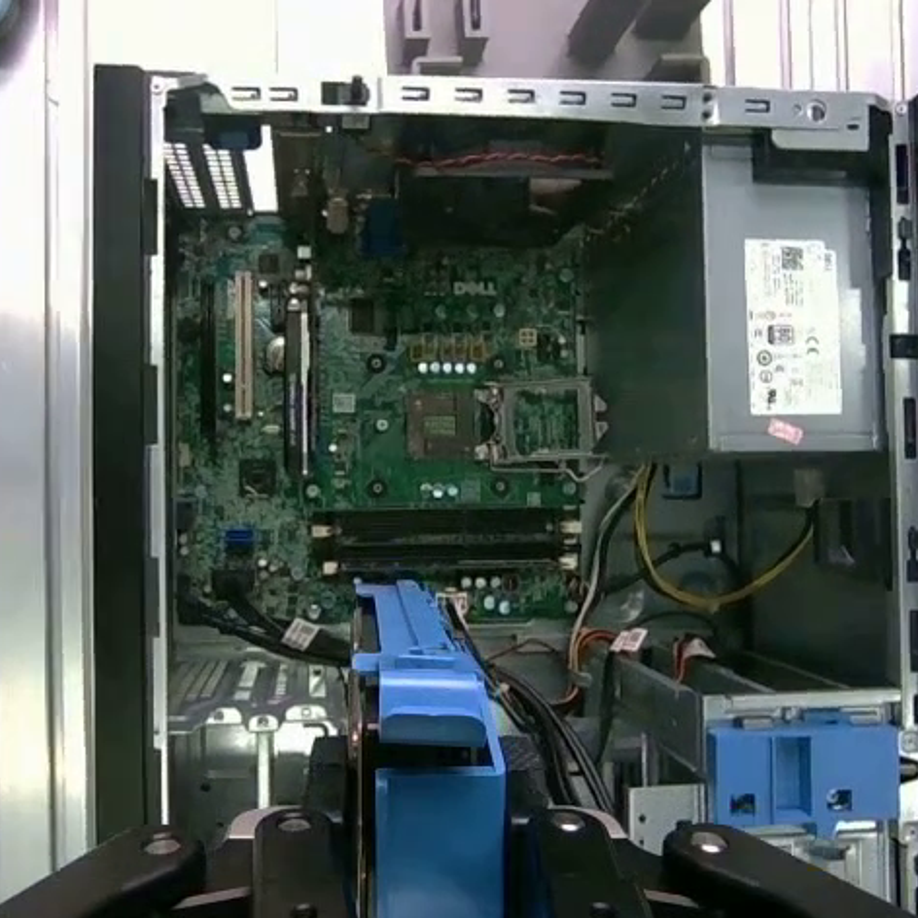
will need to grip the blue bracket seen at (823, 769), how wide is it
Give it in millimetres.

~44 millimetres

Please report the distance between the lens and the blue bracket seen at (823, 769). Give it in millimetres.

~322 millimetres

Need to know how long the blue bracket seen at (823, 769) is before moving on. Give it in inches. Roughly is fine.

~3 inches

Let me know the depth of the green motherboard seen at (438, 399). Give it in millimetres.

~467 millimetres

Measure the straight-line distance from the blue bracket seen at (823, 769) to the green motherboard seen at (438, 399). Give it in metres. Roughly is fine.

~0.27 metres

